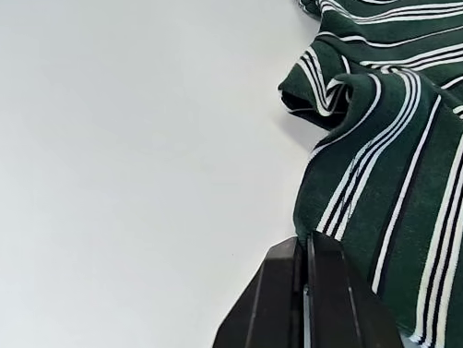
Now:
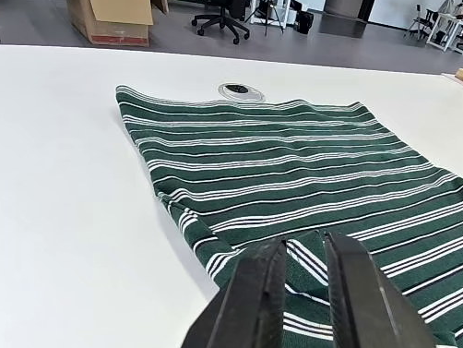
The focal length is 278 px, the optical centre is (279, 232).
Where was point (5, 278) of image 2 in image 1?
[177, 67]
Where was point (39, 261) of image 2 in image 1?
[198, 52]
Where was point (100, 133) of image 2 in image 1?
out of view
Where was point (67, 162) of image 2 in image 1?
out of view
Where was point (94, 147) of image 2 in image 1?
out of view
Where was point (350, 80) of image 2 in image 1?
out of view
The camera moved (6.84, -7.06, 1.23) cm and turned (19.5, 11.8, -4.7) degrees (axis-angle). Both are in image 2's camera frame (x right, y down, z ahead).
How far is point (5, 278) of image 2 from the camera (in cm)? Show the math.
In image 1: (177, 67)
Lens distortion: small
With the camera's turn undone = (177, 67) rotated by (-19.5, -11.8, 4.7) degrees = (135, 159)
Disparity in x = 135 − 5 = 130 px
Pixels from centre = 135 − 279 = -144 px
Depth = (focal length × move right − pixels from centre × move ahead) ÷ disparity = (278 × 6.84 − (-144) × 1.23) ÷ 130 = (1901.52 − (-177.12)) ÷ 130 = 2078.64 ÷ 130 = 16.0 cm
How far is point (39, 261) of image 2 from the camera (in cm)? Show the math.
In image 1: (198, 52)
Lens distortion: small
With the camera's turn undone = (198, 52) rotated by (-19.5, -11.8, 4.7) degrees = (159, 150)
Disparity in x = 159 − 39 = 120 px
Pixels from centre = 159 − 279 = -120 px
Depth = (focal length × move right − pixels from centre × move ahead) ÷ disparity = (278 × 6.84 − (-120) × 1.23) ÷ 120 = (1901.52 − (-147.6)) ÷ 120 = 2049.12 ÷ 120 = 17.1 cm
